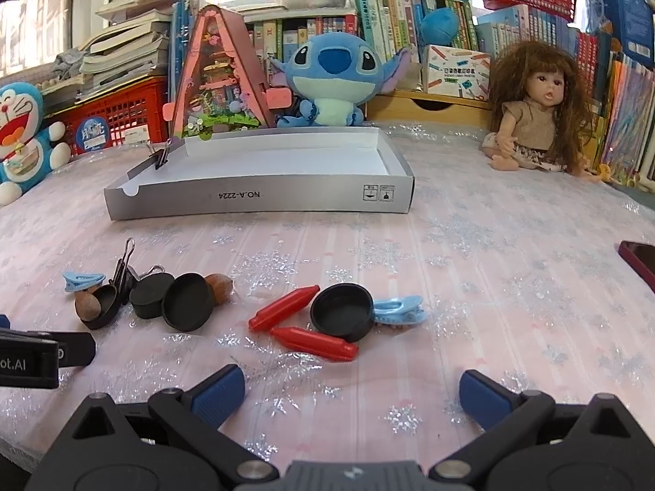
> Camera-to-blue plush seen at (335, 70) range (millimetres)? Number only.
411
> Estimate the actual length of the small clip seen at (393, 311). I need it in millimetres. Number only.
27
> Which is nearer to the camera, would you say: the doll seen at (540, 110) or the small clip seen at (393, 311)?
small clip
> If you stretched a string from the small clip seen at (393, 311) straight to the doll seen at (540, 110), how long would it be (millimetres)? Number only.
493
